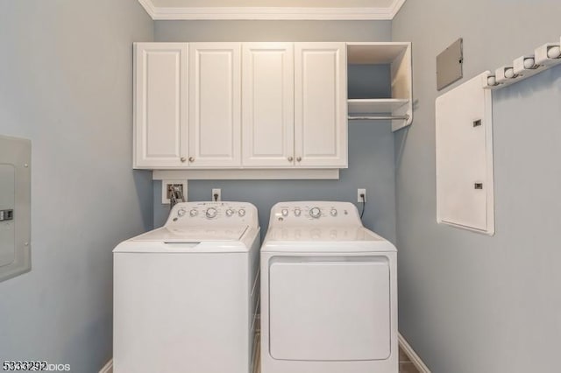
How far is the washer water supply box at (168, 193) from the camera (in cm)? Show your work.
Edges: (161, 191), (187, 191)
Physical size ≈ 20.8 cm
Size in pixels = 187 - 161 = 26 px
Focal length ≈ 300 px
Distance from the camera = focal length · physical size / size in pixels = 300 · 20.8 / 26 = 240.0 cm
